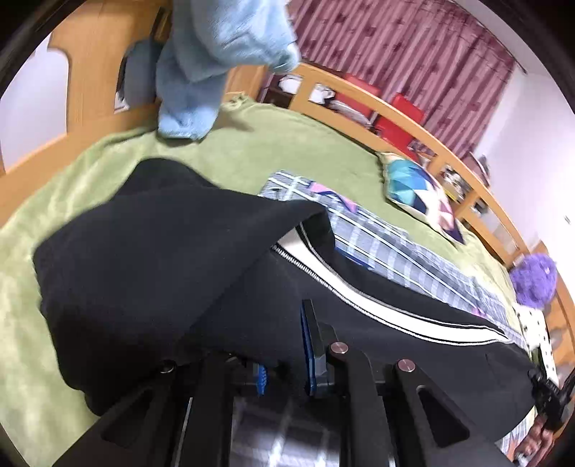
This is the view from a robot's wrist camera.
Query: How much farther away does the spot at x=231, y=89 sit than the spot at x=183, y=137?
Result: 31.7 cm
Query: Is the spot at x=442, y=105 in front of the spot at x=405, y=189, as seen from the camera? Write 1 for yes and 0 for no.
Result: 0
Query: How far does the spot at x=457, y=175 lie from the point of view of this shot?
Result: 138.2 cm
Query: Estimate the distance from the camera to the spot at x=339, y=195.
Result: 41.0 cm
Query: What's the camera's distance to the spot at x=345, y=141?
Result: 73.8 cm
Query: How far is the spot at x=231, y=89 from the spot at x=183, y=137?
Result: 51.4 cm
